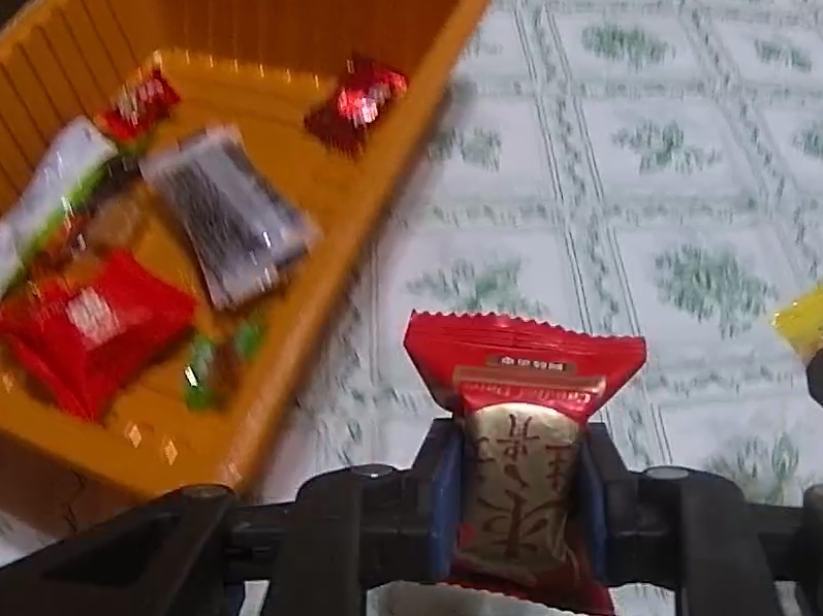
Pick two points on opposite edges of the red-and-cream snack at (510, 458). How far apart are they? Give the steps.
Physical size ≈ 5.6 cm
Edge pixels: (493, 589), (528, 321)
Size in pixels = √((528 − 493)² + (589 − 321)²) = 270 px
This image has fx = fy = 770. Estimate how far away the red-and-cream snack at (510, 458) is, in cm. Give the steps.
Distance from the camera = focal length × physical size / size in pixels = 770 × 5.6 / 270 = 16.0 cm
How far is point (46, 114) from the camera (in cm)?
31.3
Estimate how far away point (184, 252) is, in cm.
29.8
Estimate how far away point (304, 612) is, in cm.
6.7
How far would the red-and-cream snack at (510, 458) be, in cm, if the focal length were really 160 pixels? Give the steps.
Distance from the camera = focal length × physical size / size in pixels = 160 × 5.6 / 270 = 3.3 cm
